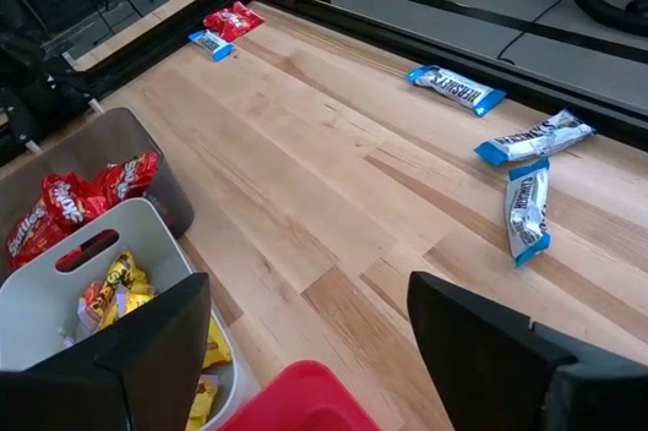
Can you tell me whether moving the gripper 0.1 meters forward would leave its fingertips short of the red candy packet near (124,181)? Yes or no?
Answer: yes
Horizontal centring check: should the red candy packet near (124,181) move left or right, with the camera held still?
Answer: right
Across the image, toward the red candy packet near (124,181), which way does the black frame rail near (621,121) need to go? Left or right?
Answer: left
Would the gripper's fingertips stop short of the black frame rail near (621,121) on a forward move of 0.34 meters? Yes or no?
Answer: no
